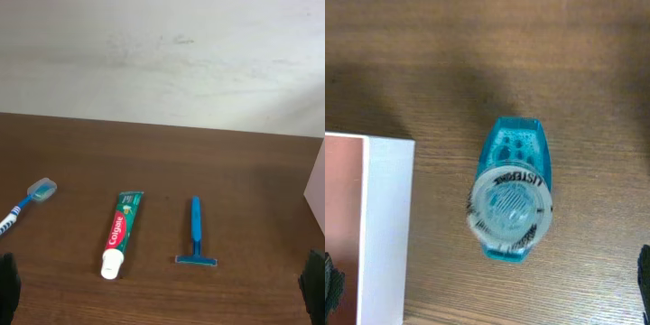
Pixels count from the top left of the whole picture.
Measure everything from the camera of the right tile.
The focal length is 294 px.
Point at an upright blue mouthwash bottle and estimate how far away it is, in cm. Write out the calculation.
Location: (510, 199)
Edge pixels: (472, 185), (550, 193)
Apparent size = sqrt((550 - 472)^2 + (193 - 185)^2) = 78 px
Real size: about 2.8 cm
Distance from the camera = focal length * real size / apparent size = 294 * 2.8 / 78 = 10.6 cm
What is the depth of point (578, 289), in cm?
27.2
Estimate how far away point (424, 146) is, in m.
0.289
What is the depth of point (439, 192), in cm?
28.9
